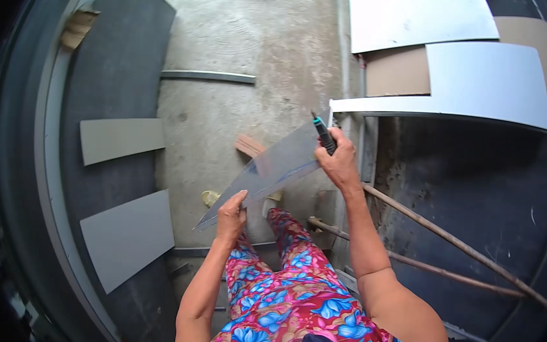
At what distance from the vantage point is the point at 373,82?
0.909 metres

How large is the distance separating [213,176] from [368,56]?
1.096 m

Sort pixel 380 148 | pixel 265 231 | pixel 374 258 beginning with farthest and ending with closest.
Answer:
pixel 380 148 > pixel 265 231 > pixel 374 258

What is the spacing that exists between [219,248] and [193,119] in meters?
0.815

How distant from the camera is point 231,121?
1.053m

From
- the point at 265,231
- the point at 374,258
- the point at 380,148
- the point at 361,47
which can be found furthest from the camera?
the point at 380,148

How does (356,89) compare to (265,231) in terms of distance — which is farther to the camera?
(265,231)

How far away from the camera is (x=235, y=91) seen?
39.63 inches

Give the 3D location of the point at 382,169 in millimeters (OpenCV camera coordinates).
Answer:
(819, -10, 1349)

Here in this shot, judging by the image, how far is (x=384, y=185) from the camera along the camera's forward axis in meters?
1.322

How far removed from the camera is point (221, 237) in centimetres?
43.7

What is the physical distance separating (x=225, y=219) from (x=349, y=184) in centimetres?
27.9

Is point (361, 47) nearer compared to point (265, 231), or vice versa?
point (361, 47)

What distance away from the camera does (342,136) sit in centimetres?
34.8

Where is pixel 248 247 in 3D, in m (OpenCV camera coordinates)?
(-0.092, 0.278, 0.692)

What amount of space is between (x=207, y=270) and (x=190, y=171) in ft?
2.623

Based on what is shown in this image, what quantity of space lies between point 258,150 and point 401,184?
101.1cm

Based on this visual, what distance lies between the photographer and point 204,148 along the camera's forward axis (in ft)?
3.445

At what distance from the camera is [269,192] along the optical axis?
1.421 feet

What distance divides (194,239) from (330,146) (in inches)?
41.38

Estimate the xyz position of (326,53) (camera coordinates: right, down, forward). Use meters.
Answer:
(0.313, -0.706, 1.021)

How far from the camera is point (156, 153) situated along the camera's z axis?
984 mm
